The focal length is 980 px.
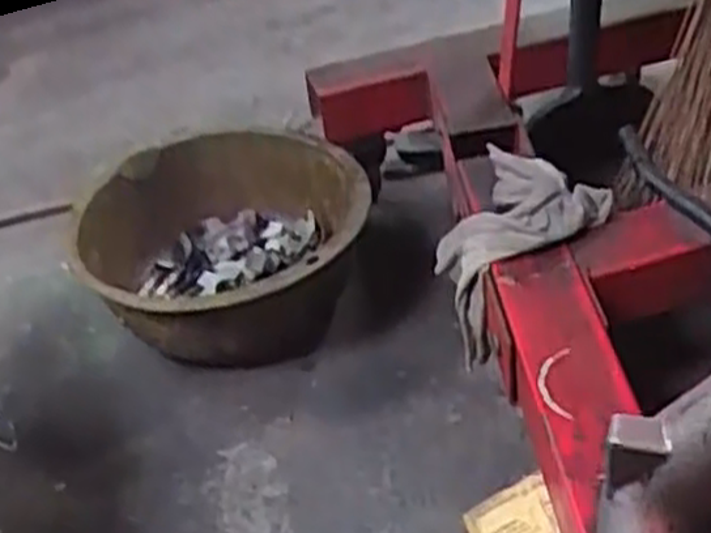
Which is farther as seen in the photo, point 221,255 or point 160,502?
point 221,255

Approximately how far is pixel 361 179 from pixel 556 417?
0.503m

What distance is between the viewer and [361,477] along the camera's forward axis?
3.057 feet

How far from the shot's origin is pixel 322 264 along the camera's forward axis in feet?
3.277

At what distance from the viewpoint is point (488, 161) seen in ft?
3.170

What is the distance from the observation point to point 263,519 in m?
0.909

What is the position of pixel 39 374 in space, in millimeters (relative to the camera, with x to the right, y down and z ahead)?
(-356, 122, 1122)

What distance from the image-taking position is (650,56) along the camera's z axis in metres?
1.235

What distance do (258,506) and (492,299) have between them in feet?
0.960

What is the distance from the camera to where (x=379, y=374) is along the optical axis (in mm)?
1059

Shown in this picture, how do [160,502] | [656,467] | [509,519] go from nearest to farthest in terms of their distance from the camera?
[656,467] < [509,519] < [160,502]

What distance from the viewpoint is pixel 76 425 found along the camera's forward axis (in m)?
1.060

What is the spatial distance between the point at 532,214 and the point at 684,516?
0.643 m

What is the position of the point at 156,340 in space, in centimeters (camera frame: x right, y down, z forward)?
(-21.0, 7.8, 104.7)

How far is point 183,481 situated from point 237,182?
420 millimetres

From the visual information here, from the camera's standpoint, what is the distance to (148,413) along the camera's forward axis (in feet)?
3.460

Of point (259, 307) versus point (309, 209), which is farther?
point (309, 209)

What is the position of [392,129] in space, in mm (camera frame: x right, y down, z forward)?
(50, -184, 1325)

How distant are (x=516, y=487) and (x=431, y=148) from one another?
22.26 inches

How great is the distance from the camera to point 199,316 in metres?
1.011

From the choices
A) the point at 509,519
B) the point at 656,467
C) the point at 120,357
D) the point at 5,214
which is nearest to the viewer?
the point at 656,467

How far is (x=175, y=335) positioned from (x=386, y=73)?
0.434 meters

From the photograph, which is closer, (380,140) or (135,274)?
(135,274)
